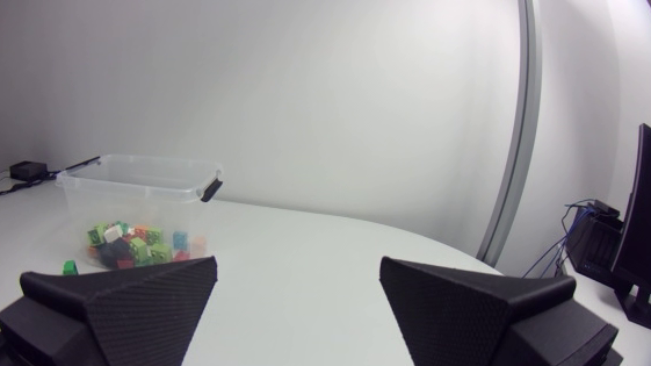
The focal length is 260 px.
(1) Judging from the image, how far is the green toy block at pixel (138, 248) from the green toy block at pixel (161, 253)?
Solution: about 4.4 centimeters
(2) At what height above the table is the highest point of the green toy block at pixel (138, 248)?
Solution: about 7.8 centimeters
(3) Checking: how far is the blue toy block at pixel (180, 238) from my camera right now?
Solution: about 35.2 centimeters
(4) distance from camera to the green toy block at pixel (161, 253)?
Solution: about 36.3 centimeters
